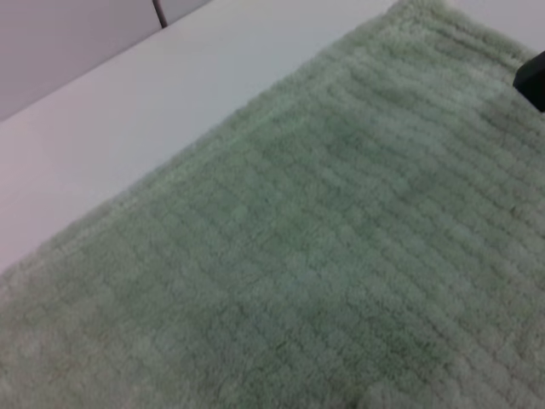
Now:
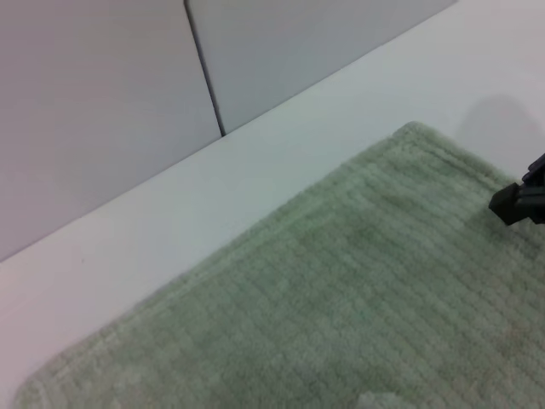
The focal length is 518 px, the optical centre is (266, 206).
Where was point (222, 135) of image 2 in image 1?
[162, 26]
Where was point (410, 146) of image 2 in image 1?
[410, 23]
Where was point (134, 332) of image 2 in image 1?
[33, 285]
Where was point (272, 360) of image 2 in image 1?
[223, 316]
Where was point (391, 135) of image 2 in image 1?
[384, 12]
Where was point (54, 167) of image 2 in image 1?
out of view
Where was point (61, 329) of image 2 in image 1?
out of view
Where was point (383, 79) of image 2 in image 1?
out of view
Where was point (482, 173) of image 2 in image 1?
[508, 54]
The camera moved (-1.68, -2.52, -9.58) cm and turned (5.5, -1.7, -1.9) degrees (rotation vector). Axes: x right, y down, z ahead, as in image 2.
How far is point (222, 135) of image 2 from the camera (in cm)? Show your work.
Same point in image 1: (162, 26)
Lens distortion: small
With the camera's turn undone = (162, 26) rotated by (-5.5, 1.7, 1.9) degrees = (186, 78)
Shift in y = 78 - 135 = -57 px
Pixels from centre = 78 - 206 = -128 px
Depth = (focal length * move down - pixels from centre * move ahead) / shift = (518 * (-2.52) - (-128) * (-9.58)) / (-57) = (-1305.36 - 1226.24) / (-57) = -2531.6 / (-57) = 44.4 cm
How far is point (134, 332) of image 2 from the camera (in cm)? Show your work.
Same point in image 1: (33, 285)
Lens distortion: small
With the camera's turn undone = (33, 285) rotated by (-5.5, 1.7, 1.9) degrees = (44, 328)
Shift in x = 44 - 134 = -90 px
Pixels from centre = 44 - 266 = -222 px
Depth = (focal length * move right - pixels from centre * move ahead) / shift = (518 * (-1.68) - (-222) * (-9.58)) / (-90) = (-870.24 - 2126.76) / (-90) = -2997 / (-90) = 33.3 cm
